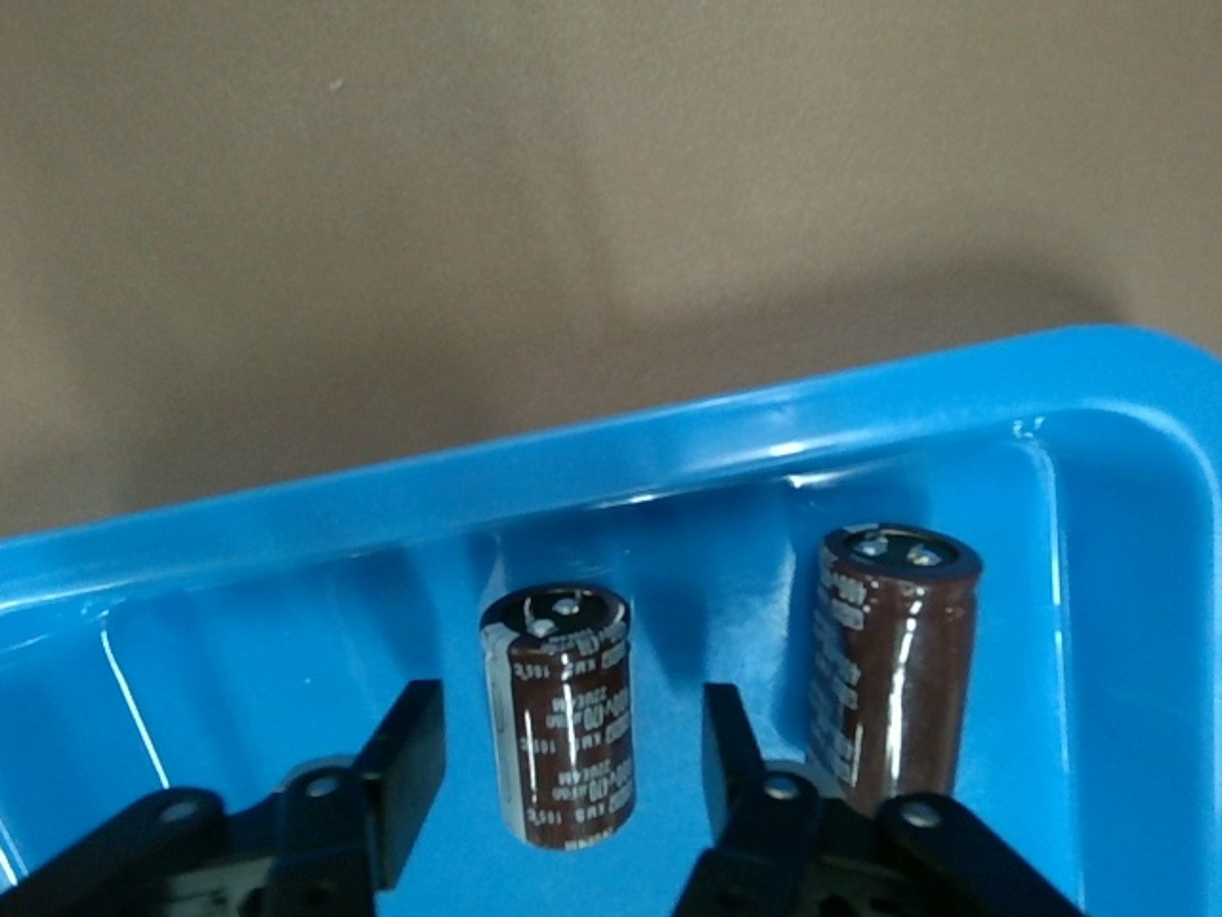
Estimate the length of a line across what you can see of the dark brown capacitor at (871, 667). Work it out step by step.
Actual span ≈ 2.8 cm
Edges: (817, 662), (967, 678)
Apparent span = √((967 - 817)² + (678 - 662)²) = 151 px
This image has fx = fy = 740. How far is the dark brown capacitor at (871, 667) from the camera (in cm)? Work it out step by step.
Depth = focal length × actual span / apparent span = 740 × 2.8 / 151 = 13.7 cm
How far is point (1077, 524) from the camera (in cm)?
15.1
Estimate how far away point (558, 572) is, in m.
0.16
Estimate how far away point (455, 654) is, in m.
0.17
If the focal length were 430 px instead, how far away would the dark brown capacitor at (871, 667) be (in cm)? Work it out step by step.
Depth = focal length × actual span / apparent span = 430 × 2.8 / 151 = 8.0 cm
